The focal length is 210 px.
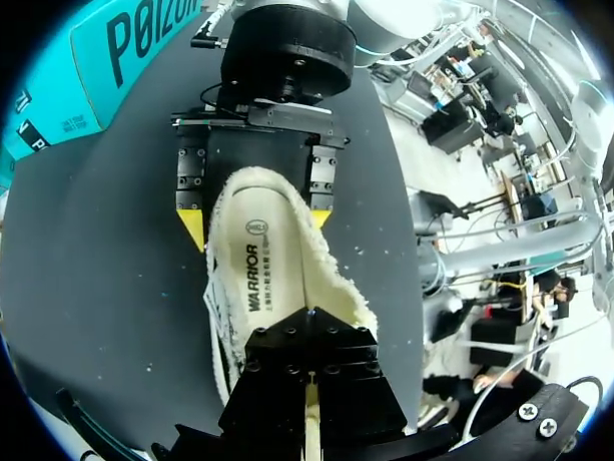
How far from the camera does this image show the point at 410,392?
0.219 meters

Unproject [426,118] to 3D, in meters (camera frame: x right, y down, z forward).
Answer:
(1.173, -1.115, 1.644)

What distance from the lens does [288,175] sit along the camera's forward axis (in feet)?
0.719

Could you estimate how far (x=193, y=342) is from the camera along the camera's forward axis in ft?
0.469

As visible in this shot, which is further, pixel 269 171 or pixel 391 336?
pixel 391 336

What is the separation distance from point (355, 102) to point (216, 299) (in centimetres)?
35.3

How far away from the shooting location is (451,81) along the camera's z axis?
1361 mm

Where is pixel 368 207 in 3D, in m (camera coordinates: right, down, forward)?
(0.076, -0.028, 0.255)

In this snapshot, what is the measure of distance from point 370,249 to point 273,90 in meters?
0.196

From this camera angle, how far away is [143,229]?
0.482ft

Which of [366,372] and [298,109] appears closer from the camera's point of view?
[366,372]

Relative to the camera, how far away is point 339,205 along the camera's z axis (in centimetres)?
23.6

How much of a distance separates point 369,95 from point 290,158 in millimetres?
258

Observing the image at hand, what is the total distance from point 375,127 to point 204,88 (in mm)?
268

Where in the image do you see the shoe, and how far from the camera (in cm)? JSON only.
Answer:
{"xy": [273, 280], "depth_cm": 15.7}

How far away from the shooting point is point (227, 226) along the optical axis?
153mm

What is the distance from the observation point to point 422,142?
177.4 cm
